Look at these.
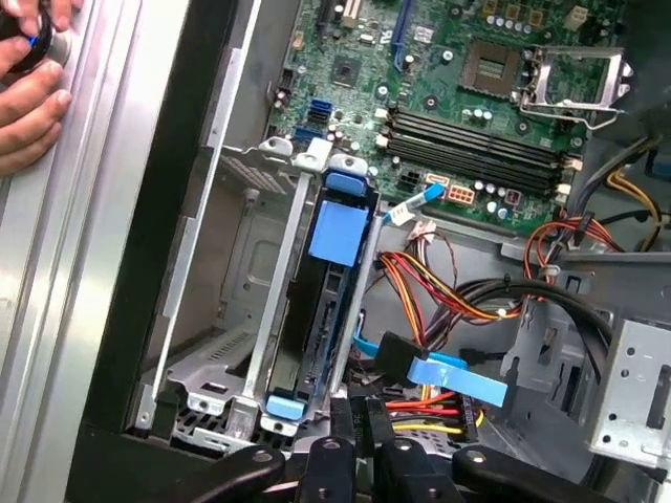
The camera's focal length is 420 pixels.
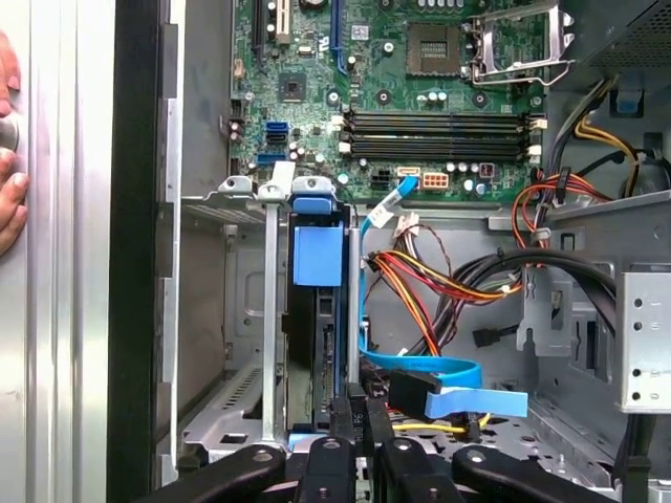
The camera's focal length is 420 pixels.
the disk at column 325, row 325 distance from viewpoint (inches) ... 7.5
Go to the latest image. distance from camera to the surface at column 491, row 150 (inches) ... 12.5
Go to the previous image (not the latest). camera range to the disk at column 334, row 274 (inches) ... 7.7
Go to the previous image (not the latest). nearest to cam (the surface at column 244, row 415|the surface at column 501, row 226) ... surface at column 244, row 415
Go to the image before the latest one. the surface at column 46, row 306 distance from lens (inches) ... 14.0
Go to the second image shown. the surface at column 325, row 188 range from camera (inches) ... 7.2
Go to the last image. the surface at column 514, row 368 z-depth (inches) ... 13.3
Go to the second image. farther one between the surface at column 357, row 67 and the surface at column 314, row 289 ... surface at column 357, row 67
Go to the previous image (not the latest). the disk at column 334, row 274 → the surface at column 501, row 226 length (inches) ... 7.6
